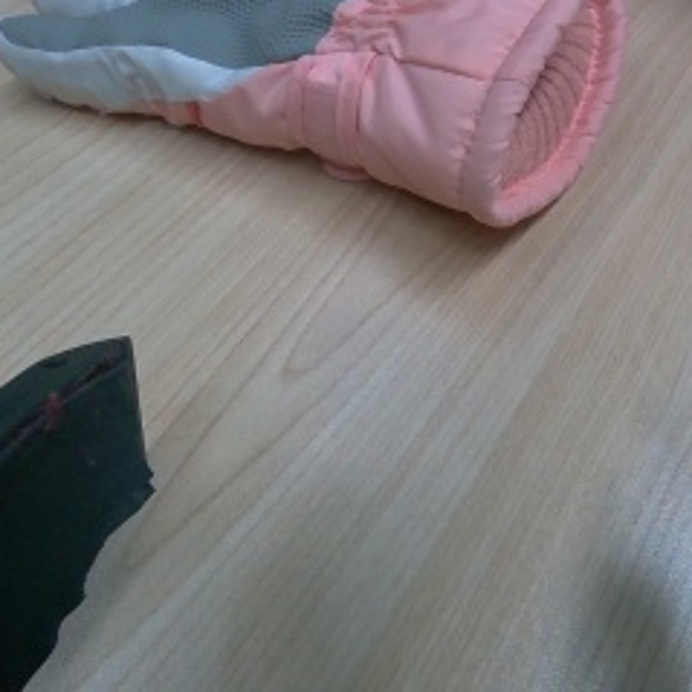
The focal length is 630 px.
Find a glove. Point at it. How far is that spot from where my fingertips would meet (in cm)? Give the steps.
Where the fingertips would meet: at (438, 386), depth ≈ 11.4 cm
Glove: at (441, 91), depth ≈ 14.0 cm
Ahead = object depth - fingertip depth = 14.0 - 11.4 = 2.6 cm
Right of the fingertips ≈ 0.3 cm
Down from the fingertips ≈ -6.4 cm
Total distance = √(ahead² + right² + down²) = √(2.6² + 0.3² + (-6.4)²) = 6.9 cm
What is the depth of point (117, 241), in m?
0.17
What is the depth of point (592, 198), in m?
0.17
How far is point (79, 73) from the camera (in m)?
0.19
